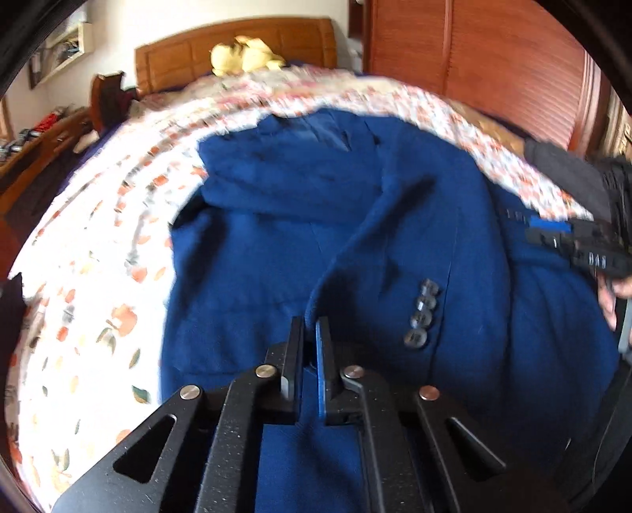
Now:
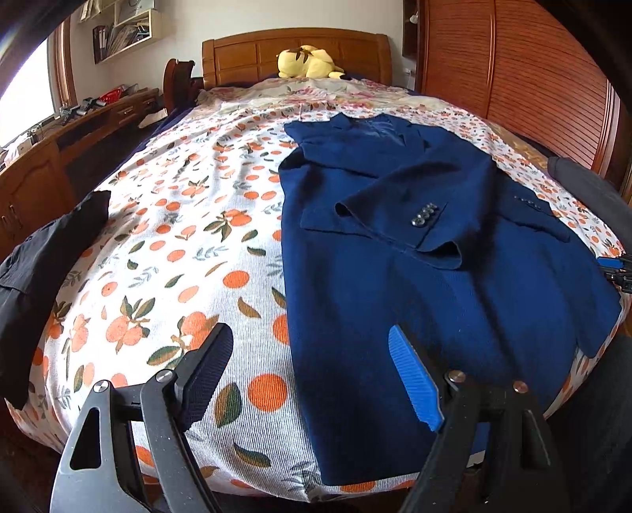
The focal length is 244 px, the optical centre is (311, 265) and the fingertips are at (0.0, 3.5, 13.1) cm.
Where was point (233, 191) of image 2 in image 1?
[121, 270]
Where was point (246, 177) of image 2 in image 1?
[138, 240]
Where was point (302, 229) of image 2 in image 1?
[175, 370]
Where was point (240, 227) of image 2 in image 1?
[125, 339]
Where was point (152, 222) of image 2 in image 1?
[54, 323]
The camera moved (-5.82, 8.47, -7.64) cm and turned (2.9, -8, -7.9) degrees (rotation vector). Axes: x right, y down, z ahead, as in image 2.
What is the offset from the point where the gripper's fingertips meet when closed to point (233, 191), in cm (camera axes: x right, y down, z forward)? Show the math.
Same point in image 1: (121, 270)
Lens distortion: large, but it mostly cancels out here
Without the rotation = (121, 270) rotated by (-2.9, 8, 7.9) degrees = (171, 260)
Disparity in y = 260 - 191 = 69 px
Pixels from centre = 260 - 265 = -5 px
Depth = (focal length × move down - pixels from centre × move ahead) / disparity = (244 × 8.47 - (-5) × (-7.64)) / 69 = (2066.68 - 38.2) / 69 = 2028.48 / 69 = 29.4 cm
Right of the camera ≈ -10.2 cm
Down from the camera ≈ -9.6 cm
From the fingertips = (right, down, depth) - fingertips = (-10.2, -9.6, 29.4) - (0.0, 3.5, 13.1) = (-10.2, -13.1, 16.3) cm
If I closed now, would that point be between the fingertips? no
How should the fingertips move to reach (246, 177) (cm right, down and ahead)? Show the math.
Same point in image 1: (138, 240)
Lens distortion: large, but it mostly cancels out here
Without the rotation = (138, 240) rotated by (-2.9, 8, 7.9) degrees = (189, 235)
Disparity in y = 235 - 177 = 58 px
Pixels from centre = 235 - 265 = -30 px
Depth = (focal length × move down - pixels from centre × move ahead) / disparity = (244 × 8.47 - (-30) × (-7.64)) / 58 = (2066.68 - 229.2) / 58 = 1837.48 / 58 = 31.7 cm
Right of the camera ≈ -9.2 cm
Down from the camera ≈ -12.4 cm
From the fingertips = (right, down, depth) - fingertips = (-9.2, -12.4, 31.7) - (0.0, 3.5, 13.1) = (-9.2, -15.9, 18.6) cm
If I closed now, would that point be between the fingertips? no
